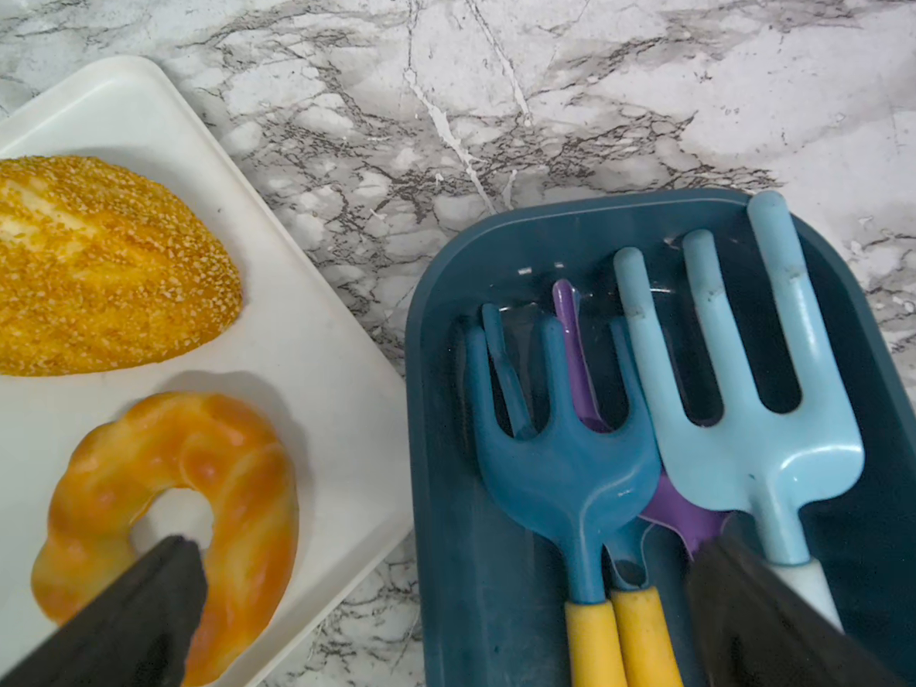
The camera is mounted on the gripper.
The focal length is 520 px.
Panning which way, left or right, would carry the glazed doughnut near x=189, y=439 out of view before it ever reaches the centre? right
Which side of the image centre is crowded by the glazed doughnut, right or left? left
